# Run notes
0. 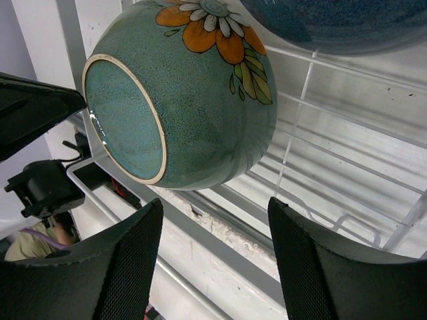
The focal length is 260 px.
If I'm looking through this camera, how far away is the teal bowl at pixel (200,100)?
14.5 cm
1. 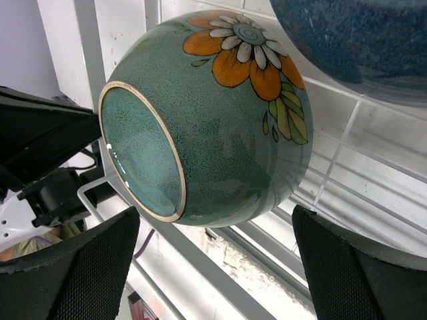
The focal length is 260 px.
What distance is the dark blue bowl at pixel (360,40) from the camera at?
7.0 cm
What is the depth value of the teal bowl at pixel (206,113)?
12.3 cm
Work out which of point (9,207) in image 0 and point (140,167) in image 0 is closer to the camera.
point (140,167) in image 0
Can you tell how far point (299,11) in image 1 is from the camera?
8.0 cm
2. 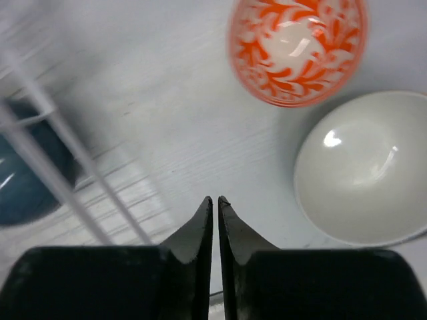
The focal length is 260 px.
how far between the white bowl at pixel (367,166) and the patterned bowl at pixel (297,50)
15.8 cm
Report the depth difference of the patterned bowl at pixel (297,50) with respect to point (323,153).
-4.7 cm
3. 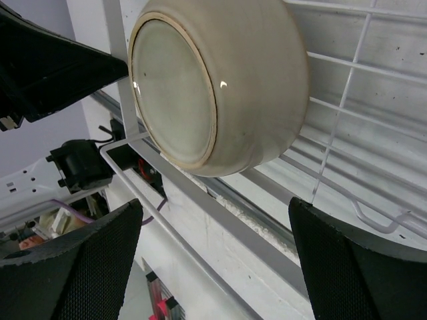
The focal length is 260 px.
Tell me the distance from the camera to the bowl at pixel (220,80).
13.6 cm
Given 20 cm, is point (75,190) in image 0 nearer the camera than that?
no
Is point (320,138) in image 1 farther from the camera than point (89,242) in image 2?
no
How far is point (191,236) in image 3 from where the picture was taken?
50.3 cm
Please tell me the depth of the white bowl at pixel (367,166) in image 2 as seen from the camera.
30.5 cm
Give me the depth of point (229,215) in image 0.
33.5 cm
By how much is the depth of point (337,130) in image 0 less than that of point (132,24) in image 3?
17.9 cm
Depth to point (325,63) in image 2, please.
24.8 cm
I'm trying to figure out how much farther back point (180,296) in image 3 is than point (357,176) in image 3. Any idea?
50.0 cm
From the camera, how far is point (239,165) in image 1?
13.1 cm
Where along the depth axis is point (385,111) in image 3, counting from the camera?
17.7 cm
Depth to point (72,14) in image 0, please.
19.6 cm
